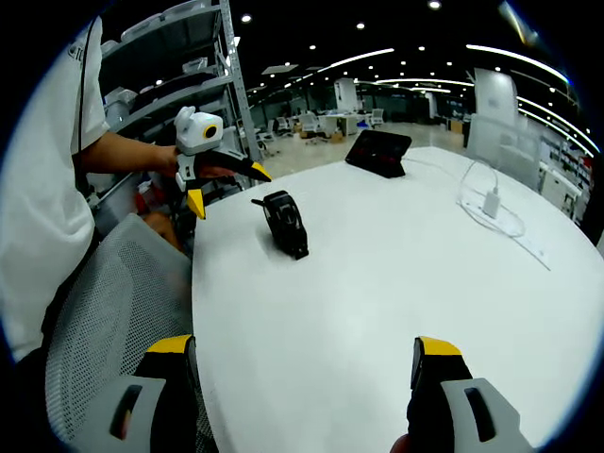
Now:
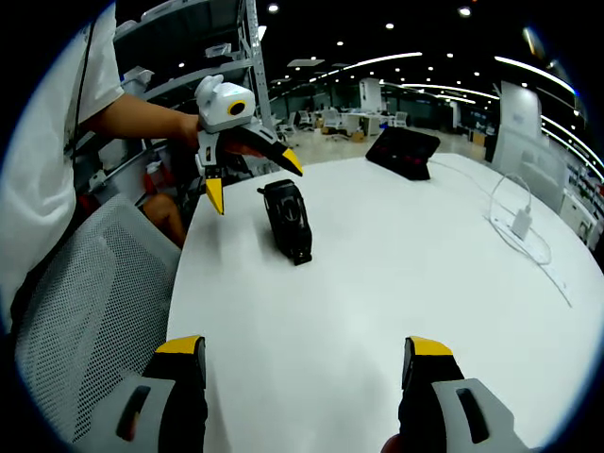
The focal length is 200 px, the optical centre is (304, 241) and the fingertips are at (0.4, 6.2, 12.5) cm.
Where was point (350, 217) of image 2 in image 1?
[337, 216]
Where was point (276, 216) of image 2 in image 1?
[277, 221]
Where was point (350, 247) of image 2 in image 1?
[339, 241]
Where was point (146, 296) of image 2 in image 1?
[167, 304]
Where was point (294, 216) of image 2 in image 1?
[292, 220]
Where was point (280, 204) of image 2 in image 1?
[279, 211]
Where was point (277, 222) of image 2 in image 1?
[278, 226]
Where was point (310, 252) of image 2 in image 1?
[306, 247]
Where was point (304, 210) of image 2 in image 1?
[298, 214]
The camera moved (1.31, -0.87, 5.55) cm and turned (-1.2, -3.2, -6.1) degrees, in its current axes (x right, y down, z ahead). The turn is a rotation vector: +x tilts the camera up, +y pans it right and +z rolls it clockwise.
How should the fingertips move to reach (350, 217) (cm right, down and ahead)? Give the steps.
Match in image 1: (337, 216)
Lens distortion: small
With the camera's turn undone = (337, 216) rotated by (1.2, 3.2, 6.1) degrees = (351, 216)
Shift in x = 351 - 350 = 1 px, too small to triangulate
Estimated depth ≈ 32.4 cm
Right of the camera = (x - centre x) × depth / focal length = (350 - 304) × 32.4 / 200 = 7.5 cm
Down from the camera = (y - centre y) × depth / focal length = (217 - 241) × 32.4 / 200 = -3.9 cm
Offset = (right, down, depth) - fingertips = (7.5, -3.9, 32.4) - (0.4, 6.2, 12.5) = (7.1, -10.1, 19.9) cm
Between the fingers? no
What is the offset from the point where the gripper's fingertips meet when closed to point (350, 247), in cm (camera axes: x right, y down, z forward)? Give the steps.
Match in image 1: (339, 241)
Lens distortion: small
With the camera's turn undone = (339, 241) rotated by (1.2, 3.2, 6.1) degrees = (351, 241)
Shift in y = 241 - 247 = -6 px, too small to triangulate
Estimated depth ≈ 26.6 cm
Right of the camera = (x - centre x) × depth / focal length = (350 - 304) × 26.6 / 200 = 6.1 cm
Down from the camera = (y - centre y) × depth / focal length = (247 - 241) × 26.6 / 200 = 0.8 cm
Offset = (right, down, depth) - fingertips = (6.1, 0.8, 26.6) - (0.4, 6.2, 12.5) = (5.7, -5.4, 14.1) cm
Between the fingers? no
